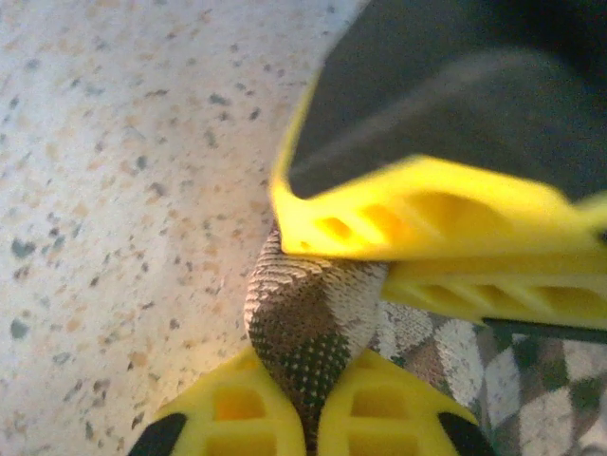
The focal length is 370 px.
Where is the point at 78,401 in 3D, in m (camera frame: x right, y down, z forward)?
(-0.050, 0.037, 0.080)

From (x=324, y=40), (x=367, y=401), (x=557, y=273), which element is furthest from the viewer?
(x=324, y=40)

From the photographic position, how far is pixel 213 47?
0.330 ft

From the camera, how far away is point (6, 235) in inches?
3.00

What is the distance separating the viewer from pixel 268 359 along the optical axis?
0.240 feet

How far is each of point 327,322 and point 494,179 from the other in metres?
0.047

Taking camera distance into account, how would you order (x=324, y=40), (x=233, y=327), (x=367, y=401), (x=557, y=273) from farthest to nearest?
(x=324, y=40) > (x=233, y=327) > (x=367, y=401) > (x=557, y=273)

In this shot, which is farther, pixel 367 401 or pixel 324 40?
pixel 324 40

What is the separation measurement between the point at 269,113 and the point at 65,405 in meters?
0.087

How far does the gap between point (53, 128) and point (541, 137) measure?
0.092m

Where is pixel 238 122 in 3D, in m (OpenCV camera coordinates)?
(-0.018, -0.030, 0.103)

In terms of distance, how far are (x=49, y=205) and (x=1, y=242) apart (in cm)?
1.1

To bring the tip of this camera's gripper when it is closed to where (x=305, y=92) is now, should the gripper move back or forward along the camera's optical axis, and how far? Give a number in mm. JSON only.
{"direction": "forward", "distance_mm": 21}

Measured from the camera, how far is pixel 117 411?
0.084 meters

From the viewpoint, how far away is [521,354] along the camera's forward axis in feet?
0.447

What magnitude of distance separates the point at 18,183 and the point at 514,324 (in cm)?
10.3

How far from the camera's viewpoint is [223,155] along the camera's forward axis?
10.0cm

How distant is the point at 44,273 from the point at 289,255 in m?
0.053

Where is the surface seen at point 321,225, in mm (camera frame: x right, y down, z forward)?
(3, -1, 62)

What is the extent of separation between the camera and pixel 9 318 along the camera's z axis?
0.075 metres

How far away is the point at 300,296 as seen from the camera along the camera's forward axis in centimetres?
7.3

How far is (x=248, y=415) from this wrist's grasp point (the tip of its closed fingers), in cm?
2.5

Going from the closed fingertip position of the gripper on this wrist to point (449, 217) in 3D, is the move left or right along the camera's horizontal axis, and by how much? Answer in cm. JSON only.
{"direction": "right", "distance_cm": 1.7}

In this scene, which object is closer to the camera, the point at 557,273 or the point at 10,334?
the point at 557,273

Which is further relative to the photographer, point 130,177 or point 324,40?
point 324,40

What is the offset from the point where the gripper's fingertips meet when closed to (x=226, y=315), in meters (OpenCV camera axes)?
(-0.022, -0.013, 0.004)

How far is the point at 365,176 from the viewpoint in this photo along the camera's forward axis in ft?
0.140
